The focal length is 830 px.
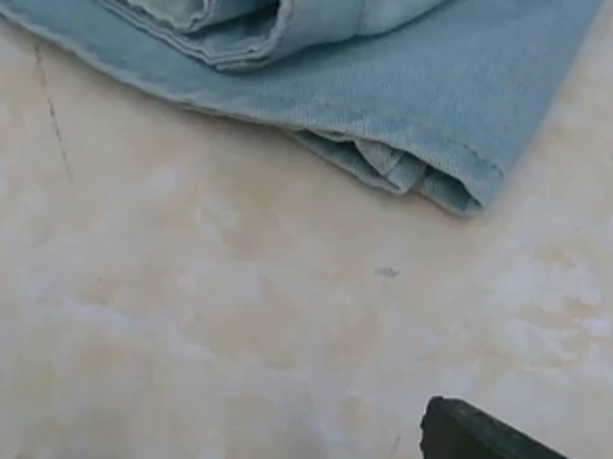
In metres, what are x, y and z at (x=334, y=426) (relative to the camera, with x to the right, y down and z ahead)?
(0.007, 0.054, 0.222)

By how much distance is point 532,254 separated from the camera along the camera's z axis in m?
0.263

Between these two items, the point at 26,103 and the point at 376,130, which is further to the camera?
the point at 26,103

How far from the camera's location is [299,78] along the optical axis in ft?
0.881

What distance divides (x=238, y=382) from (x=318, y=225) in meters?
0.060

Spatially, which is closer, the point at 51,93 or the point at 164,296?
the point at 164,296

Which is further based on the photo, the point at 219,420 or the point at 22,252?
the point at 22,252

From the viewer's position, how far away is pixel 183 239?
0.831 feet

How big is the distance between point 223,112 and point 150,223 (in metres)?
0.042

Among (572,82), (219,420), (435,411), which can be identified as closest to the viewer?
(435,411)

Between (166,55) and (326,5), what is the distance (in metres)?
0.057

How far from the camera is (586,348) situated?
245 mm

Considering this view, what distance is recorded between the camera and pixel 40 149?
269 mm

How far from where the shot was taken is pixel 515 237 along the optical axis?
26.6cm

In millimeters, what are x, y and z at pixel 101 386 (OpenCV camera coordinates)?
(-57, 44, 222)

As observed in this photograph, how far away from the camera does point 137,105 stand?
0.284m

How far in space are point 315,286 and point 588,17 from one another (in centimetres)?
14.2

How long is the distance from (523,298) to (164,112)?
0.132 metres

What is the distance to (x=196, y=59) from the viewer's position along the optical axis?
285 mm

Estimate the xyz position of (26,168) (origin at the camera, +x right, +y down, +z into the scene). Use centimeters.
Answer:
(-9.2, -2.0, 26.4)

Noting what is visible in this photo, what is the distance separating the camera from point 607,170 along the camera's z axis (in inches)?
11.27

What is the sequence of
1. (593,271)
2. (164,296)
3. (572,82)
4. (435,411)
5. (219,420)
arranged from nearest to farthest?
(435,411) → (219,420) → (164,296) → (593,271) → (572,82)

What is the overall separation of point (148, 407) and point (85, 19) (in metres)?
0.149
